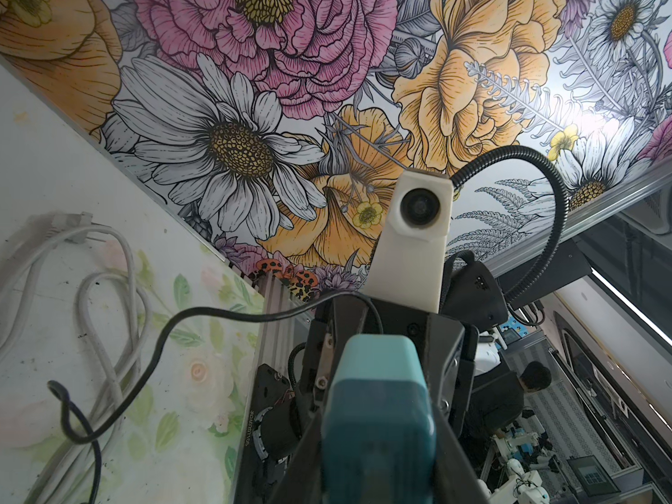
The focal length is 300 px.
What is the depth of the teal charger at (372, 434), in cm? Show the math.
True size ~ 2.6 cm
Edges: (321, 434), (435, 434)
Size in pixels = 435 - 321 = 114 px
Depth = focal length * true size / size in pixels = 300 * 2.6 / 114 = 6.8 cm
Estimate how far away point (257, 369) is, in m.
0.486
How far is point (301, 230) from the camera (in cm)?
62.4
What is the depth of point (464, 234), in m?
0.695
